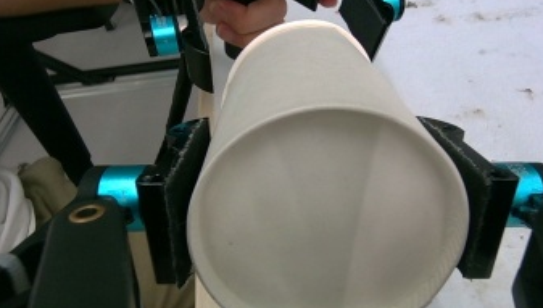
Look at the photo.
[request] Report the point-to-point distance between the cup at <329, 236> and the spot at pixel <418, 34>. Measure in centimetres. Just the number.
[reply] 33.4
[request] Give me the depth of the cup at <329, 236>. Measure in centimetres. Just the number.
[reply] 7.4
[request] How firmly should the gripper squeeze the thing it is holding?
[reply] Gently, to avoid crushing it.
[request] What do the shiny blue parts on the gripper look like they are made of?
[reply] They look like they are made of coloured metal.
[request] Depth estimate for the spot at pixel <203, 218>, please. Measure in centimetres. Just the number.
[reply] 7.5
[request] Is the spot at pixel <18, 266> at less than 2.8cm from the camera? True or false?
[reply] False
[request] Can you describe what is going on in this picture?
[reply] A pale, round container is held between two black gripper pads, with its broad circular end facing the camera. Behind it, part of a person's hand and a second set of black and blue gripper parts can be seen. A light, slightly marked surface lies on the right, with dark frame parts and some fabric on the left.
